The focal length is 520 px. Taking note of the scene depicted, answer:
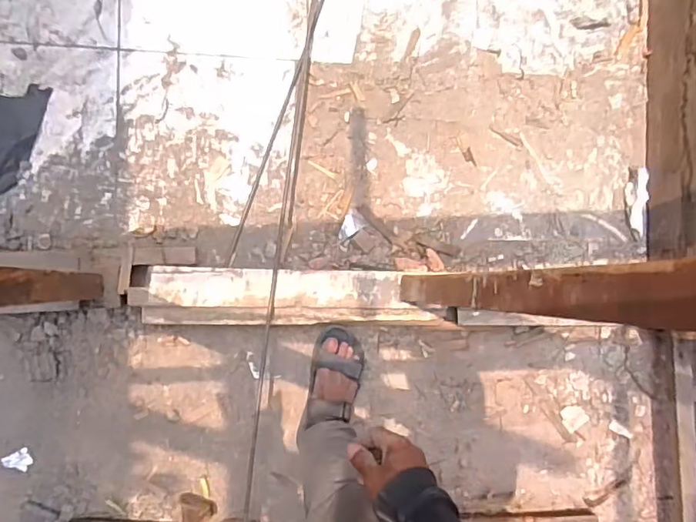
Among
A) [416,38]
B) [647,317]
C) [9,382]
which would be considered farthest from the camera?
[416,38]

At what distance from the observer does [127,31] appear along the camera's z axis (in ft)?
3.578

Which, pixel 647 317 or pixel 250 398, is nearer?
pixel 647 317

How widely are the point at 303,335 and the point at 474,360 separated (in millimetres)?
393

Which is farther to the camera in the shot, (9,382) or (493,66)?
(493,66)

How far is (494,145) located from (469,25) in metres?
0.284

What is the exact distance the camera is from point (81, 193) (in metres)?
1.061

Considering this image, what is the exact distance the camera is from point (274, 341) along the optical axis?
3.636 ft

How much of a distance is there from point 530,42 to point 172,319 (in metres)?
1.019

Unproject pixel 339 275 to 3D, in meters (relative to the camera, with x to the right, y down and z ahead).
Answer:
(-0.017, 0.030, 1.082)

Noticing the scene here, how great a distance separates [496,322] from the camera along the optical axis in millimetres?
1152

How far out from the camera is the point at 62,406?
1.037m

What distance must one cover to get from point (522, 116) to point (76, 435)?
3.903ft

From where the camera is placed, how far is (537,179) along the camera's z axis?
1210 mm

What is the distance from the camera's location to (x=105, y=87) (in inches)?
42.35

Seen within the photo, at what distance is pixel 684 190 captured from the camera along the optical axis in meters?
1.140

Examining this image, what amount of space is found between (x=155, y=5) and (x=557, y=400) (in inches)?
49.27

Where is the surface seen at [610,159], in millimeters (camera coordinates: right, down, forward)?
(626, -241, 1236)

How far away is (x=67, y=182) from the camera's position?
1.058 metres

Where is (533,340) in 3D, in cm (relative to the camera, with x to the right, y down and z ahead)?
(42.7, 18.3, 119.4)

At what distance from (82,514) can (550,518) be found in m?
0.972

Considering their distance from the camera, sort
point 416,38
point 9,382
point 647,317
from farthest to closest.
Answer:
point 416,38 → point 9,382 → point 647,317

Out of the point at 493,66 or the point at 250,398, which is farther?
the point at 493,66
